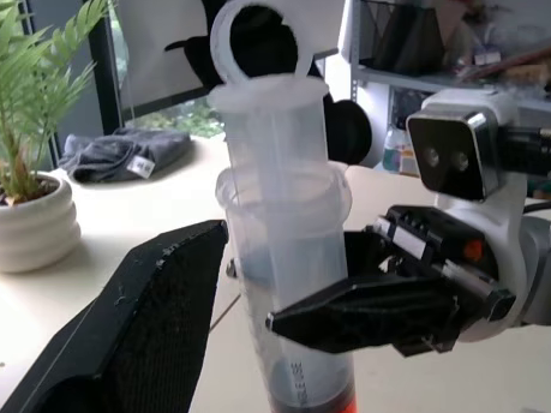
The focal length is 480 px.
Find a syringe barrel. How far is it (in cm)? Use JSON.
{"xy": [285, 199], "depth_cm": 16.3}
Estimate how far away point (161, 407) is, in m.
0.070
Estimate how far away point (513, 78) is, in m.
1.429
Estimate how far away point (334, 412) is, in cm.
20.3
